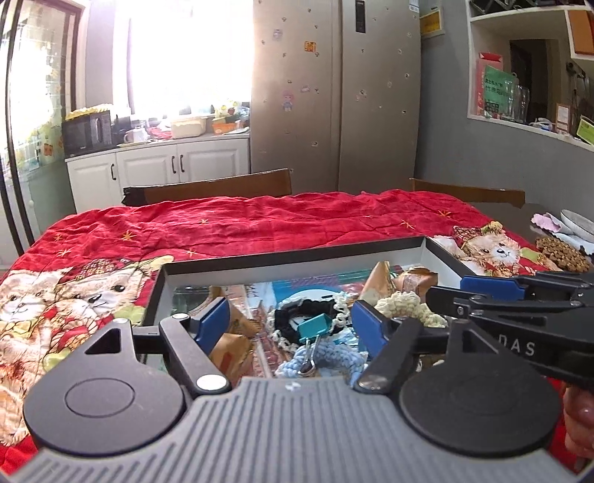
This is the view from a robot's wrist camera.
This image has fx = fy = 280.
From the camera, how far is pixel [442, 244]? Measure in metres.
~0.380 m.
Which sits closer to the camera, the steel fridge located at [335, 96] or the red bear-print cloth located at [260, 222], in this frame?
The red bear-print cloth.
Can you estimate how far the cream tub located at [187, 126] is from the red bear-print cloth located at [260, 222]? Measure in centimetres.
~148.8 cm.
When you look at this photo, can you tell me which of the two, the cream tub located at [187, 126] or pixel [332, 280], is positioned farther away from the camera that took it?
The cream tub located at [187, 126].
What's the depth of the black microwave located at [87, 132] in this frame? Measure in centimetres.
~140.1 cm.
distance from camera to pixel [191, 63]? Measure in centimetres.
~171.9 cm.
